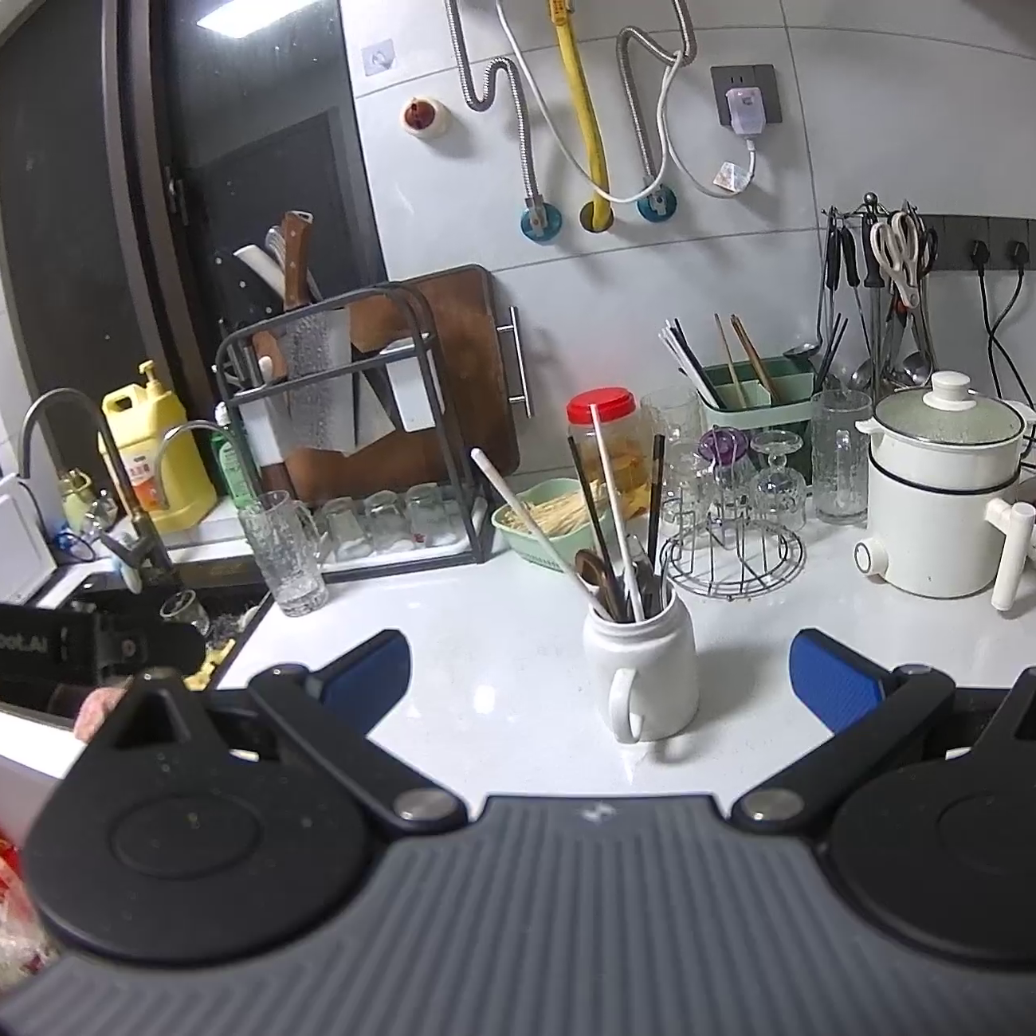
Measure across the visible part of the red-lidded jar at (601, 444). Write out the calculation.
Actual size ≈ 8.9 cm
Edge pixels: (579, 450), (643, 434)
Size in pixels = √((643 - 579)² + (450 - 434)²) = 66 px
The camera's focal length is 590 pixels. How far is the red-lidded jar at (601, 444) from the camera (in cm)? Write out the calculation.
Distance from the camera = focal length × actual size / size in pixels = 590 × 8.9 / 66 = 79.6 cm
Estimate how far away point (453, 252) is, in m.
0.757
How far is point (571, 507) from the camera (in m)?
0.711
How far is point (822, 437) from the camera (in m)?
0.665
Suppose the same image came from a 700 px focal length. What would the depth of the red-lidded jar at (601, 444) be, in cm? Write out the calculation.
Distance from the camera = focal length × actual size / size in pixels = 700 × 8.9 / 66 = 94.4 cm
